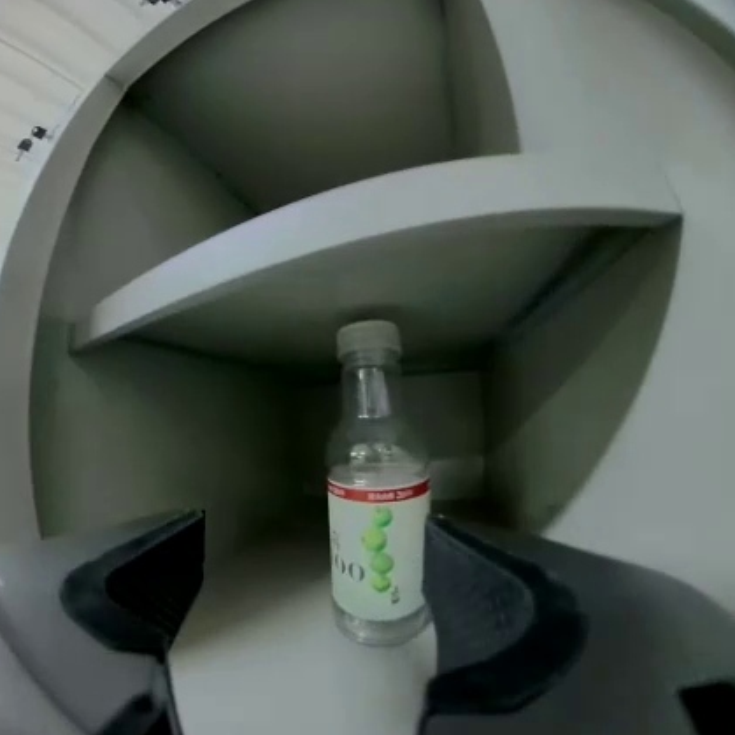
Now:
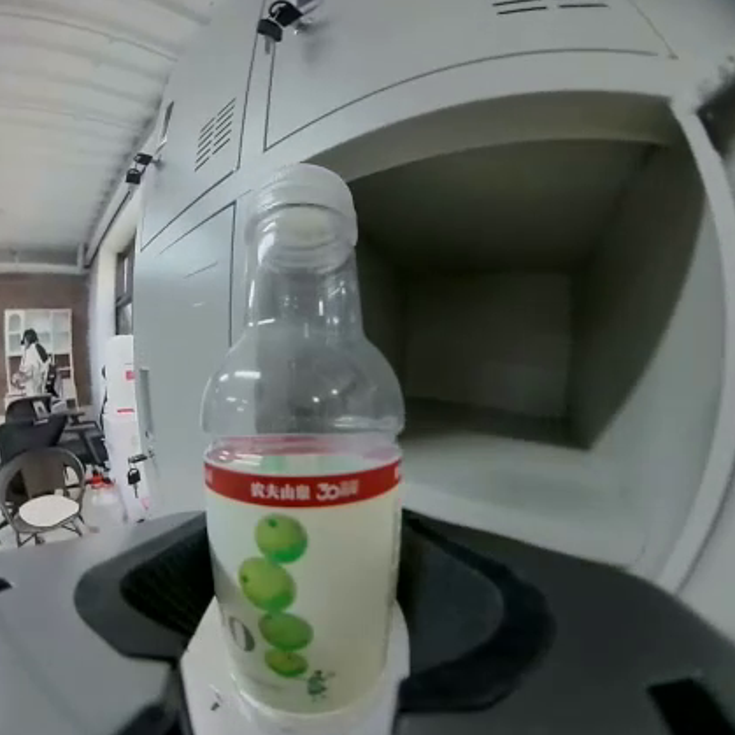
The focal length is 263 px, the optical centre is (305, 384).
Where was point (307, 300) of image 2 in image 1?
moved
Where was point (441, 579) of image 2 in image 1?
on the gripper
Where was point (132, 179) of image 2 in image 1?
[25, 147]
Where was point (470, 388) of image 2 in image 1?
hidden
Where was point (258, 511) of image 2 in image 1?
moved
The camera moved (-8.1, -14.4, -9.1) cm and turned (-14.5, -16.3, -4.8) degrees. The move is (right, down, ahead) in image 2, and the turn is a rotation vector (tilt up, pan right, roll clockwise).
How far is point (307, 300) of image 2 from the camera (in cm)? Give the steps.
Same point in image 1: it moved, so can't triangulate
Estimated depth ≈ 7.2 cm
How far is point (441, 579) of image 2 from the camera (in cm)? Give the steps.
Same point in image 1: it moves with the camera, so can't triangulate
Estimated depth ≈ 5.3 cm
